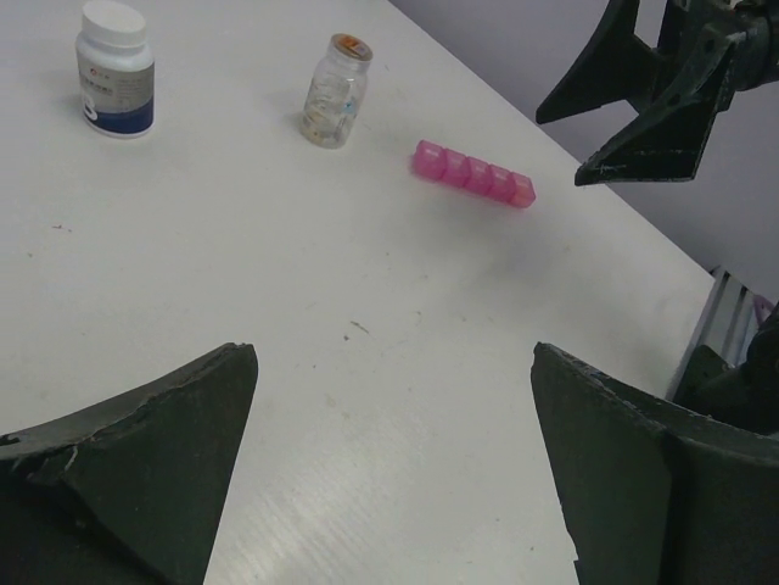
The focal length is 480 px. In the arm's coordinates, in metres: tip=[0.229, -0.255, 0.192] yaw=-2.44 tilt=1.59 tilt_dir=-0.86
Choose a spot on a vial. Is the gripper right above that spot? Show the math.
Vial: at (332, 93)
Spot straight below the gripper: (277, 511)
Offset right in the image: about -0.023 m, after correcting for the viewing angle (in raw pixels, the point is right of the landing spot)
Offset up in the image: about 0.338 m
Image right, in the arm's axes = (cos(yaw), sin(yaw)) = (cos(-2.44), sin(-2.44)) = (-0.764, -0.645)
Image up, in the arm's axes = (-sin(yaw), cos(yaw)) = (0.645, -0.764)
Move = offset right * image right + offset up * image up = -0.023 * (-0.764, -0.645) + 0.338 * (0.645, -0.764) = (0.236, -0.243) m
New position = tip + move = (0.229, -0.255) + (0.236, -0.243) = (0.465, -0.498) m
Length of the move = sqrt(0.236^2 + (-0.243)^2) = 0.339 m
Lined up (within 0.02 m)? 0.339 >= 0.02, so no
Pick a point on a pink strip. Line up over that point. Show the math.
Pink strip: at (474, 173)
Spot straight below the gripper: (277, 511)
Offset right in the image: about 0.144 m
Offset up in the image: about 0.353 m
Image right, in the arm's axes = (cos(yaw), sin(yaw)) = (cos(-2.44), sin(-2.44)) = (-0.764, -0.645)
Image up, in the arm's axes = (-sin(yaw), cos(yaw)) = (0.645, -0.764)
Move = offset right * image right + offset up * image up = 0.144 * (-0.764, -0.645) + 0.353 * (0.645, -0.764) = (0.118, -0.363) m
New position = tip + move = (0.229, -0.255) + (0.118, -0.363) = (0.347, -0.618) m
Length of the move = sqrt(0.118^2 + (-0.363)^2) = 0.382 m
Lined up before the move (within 0.02 m)? 0.382 >= 0.02, so no
